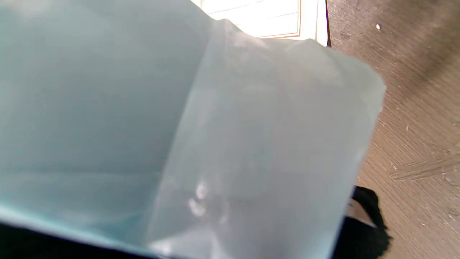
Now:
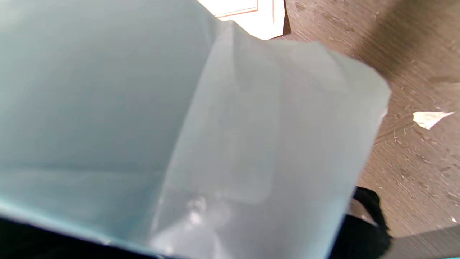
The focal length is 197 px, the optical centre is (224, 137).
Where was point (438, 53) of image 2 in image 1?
out of view
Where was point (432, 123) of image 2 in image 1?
out of view
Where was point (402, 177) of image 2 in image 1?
[449, 216]
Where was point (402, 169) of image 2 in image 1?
[450, 208]
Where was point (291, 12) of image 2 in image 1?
[335, 39]
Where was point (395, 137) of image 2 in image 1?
[443, 173]
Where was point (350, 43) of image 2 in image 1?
[397, 74]
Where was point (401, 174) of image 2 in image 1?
[448, 213]
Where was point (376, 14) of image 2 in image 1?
[428, 48]
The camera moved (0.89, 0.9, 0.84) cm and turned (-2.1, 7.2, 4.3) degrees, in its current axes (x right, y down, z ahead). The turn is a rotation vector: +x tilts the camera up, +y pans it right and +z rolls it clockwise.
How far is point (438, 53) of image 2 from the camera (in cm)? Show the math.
In image 1: out of view, so can't triangulate
Depth ≈ 10.6 cm
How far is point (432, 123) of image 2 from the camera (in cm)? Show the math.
In image 1: out of view, so can't triangulate
Depth ≈ 12.2 cm
